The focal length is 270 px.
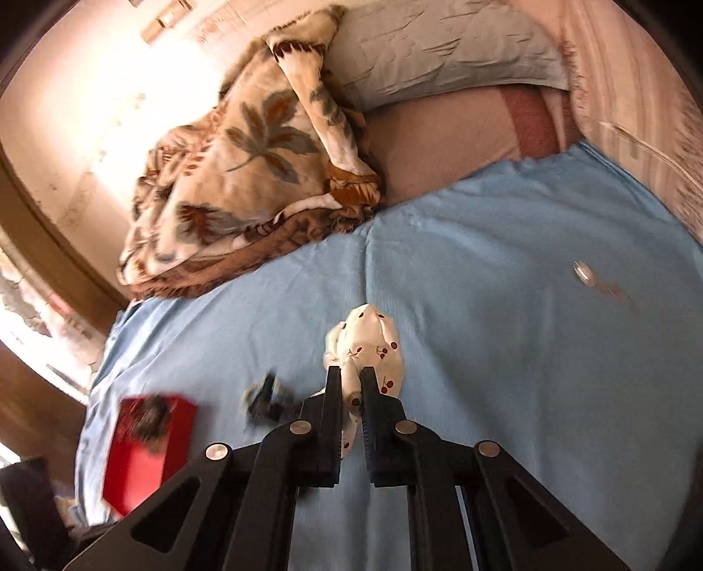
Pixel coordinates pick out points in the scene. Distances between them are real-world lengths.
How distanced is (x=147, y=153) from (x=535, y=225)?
95.0 centimetres

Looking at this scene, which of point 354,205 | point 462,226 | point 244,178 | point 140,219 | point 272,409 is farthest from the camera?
point 140,219

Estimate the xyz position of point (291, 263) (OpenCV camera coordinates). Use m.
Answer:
(-0.092, -0.066, 0.437)

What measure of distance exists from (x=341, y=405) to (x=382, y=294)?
0.698ft

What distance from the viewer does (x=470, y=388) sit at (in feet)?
0.648

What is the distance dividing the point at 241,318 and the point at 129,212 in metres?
0.866

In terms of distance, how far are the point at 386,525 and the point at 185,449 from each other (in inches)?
11.11

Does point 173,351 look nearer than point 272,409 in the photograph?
No

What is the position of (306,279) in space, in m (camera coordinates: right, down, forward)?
(-0.059, -0.035, 0.388)

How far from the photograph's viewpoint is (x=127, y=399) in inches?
14.08

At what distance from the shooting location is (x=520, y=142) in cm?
32.0

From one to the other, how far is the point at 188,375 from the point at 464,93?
0.629 metres

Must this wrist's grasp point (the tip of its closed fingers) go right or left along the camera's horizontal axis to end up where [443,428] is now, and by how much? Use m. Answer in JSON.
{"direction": "right", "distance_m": 0.076}

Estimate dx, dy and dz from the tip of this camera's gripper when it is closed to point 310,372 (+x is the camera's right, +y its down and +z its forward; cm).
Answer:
(-4.1, 3.8, 15.4)

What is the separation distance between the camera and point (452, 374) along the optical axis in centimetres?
21.3

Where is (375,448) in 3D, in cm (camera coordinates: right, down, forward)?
(0.8, 4.3, 7.1)

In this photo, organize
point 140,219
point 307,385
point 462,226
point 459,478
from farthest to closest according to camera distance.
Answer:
point 140,219 → point 462,226 → point 307,385 → point 459,478

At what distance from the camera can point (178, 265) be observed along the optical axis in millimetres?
488

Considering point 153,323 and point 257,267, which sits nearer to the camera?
point 257,267

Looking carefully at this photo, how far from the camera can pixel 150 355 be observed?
1.592ft

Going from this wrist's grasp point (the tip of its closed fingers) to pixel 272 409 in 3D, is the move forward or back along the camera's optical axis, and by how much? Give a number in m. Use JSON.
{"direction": "forward", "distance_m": 0.104}

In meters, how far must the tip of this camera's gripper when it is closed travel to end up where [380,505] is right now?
0.134

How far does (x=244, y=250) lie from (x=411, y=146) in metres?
0.332

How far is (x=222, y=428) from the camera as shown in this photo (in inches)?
11.25

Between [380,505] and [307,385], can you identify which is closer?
[380,505]

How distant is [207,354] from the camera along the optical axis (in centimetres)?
39.1

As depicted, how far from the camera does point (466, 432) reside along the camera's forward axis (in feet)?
0.584
